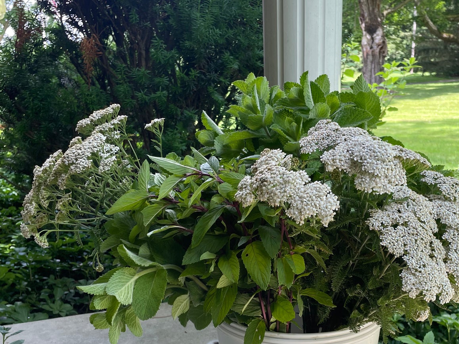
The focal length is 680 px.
In the actual world, the flower cluster located at <75, 173> is how far from the pot rim located at <304, 337>? Tell me briefly.
Answer:
Best guess: 339 millimeters.
please estimate depth for the serrated green leaf located at <149, 293>
Tell me briefly.
Answer:
About 767 millimeters.
What distance separates pixel <157, 280> from the camera? Answer in a sentence.
Answer:
It's about 777 millimeters away.
Work out how far the pot rim located at <304, 337> is from the camera's viewpoint. Answer in a sentence.
Answer:
I'd estimate 821 millimeters.
depth from camera for the flower cluster located at <75, 173>
Tell me briefly.
Answer:
Close to 822 millimeters.
